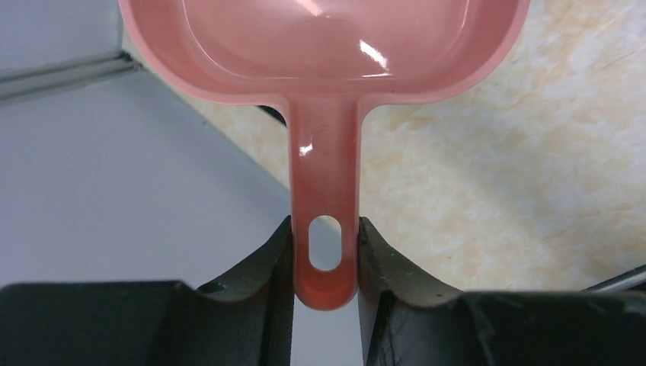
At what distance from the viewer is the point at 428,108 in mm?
339

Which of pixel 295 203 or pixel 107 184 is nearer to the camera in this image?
pixel 295 203

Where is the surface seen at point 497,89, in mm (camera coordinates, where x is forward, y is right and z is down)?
(299, 155, -85)

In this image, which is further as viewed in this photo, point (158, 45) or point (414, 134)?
point (414, 134)

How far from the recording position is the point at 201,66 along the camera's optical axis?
0.432 feet

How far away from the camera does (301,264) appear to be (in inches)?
5.04

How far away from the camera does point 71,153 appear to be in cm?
45.0

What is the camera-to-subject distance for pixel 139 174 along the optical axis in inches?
18.66

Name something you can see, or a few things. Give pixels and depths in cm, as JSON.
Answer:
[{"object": "pink dustpan", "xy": [327, 46], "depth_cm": 13.5}]

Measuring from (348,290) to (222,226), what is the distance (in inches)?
15.18

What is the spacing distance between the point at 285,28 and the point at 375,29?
0.04m

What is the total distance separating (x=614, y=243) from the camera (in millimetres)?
312

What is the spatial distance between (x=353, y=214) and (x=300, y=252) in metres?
0.03

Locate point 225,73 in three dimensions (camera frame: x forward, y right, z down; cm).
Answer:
(13.6, -4.3, -4.5)

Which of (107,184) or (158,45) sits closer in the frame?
(158,45)

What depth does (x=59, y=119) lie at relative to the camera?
47.3cm

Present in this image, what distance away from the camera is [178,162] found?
516 millimetres

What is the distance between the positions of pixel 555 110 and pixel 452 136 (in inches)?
3.56
